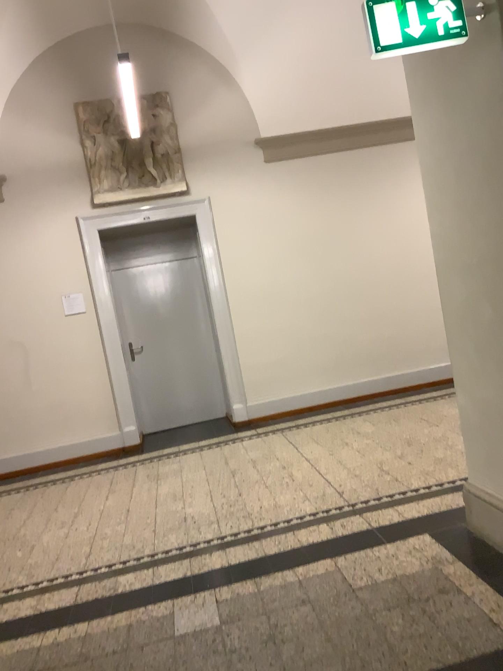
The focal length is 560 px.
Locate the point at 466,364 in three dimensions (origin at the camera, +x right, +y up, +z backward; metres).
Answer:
(1.04, -0.17, -2.68)

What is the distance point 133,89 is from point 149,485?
120 inches

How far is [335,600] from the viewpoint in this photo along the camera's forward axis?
2396 mm

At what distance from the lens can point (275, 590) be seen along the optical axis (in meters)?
2.57

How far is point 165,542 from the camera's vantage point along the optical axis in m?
3.32

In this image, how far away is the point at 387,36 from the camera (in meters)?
2.10

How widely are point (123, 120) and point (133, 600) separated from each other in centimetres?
334

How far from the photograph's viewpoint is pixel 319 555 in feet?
9.22

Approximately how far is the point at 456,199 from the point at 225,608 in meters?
2.07

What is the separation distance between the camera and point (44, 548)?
11.7ft

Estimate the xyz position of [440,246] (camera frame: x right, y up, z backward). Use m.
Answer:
(0.89, 0.38, -2.60)

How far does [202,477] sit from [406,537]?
6.55 ft

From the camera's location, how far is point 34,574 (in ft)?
10.6

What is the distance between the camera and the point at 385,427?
4977 millimetres

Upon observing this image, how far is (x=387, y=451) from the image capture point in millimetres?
4281

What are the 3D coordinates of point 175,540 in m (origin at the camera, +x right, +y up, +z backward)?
(-0.44, -1.26, -3.32)

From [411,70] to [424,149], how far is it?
36cm

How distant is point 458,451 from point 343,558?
1.72 meters
